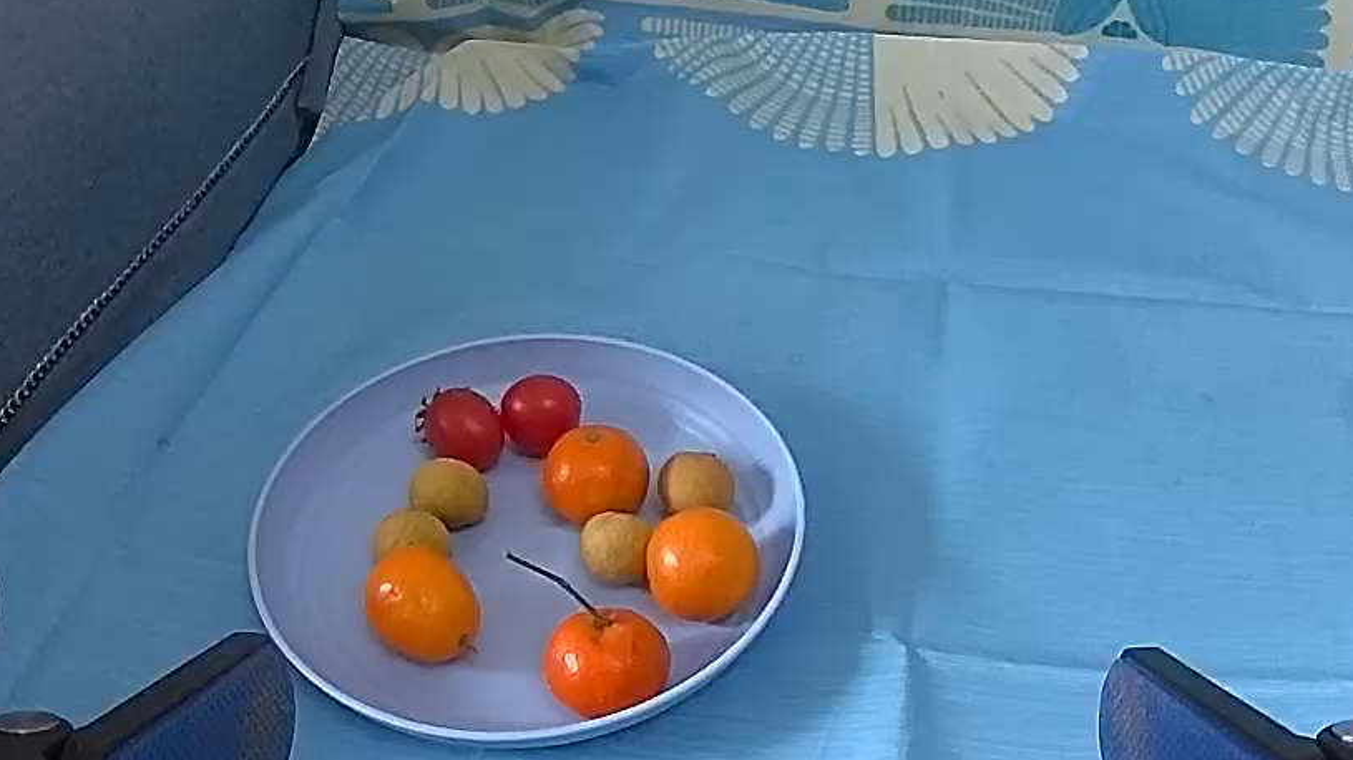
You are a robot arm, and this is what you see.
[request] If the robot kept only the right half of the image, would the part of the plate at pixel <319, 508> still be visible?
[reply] no
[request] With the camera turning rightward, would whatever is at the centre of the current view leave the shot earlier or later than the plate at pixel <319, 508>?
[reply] later
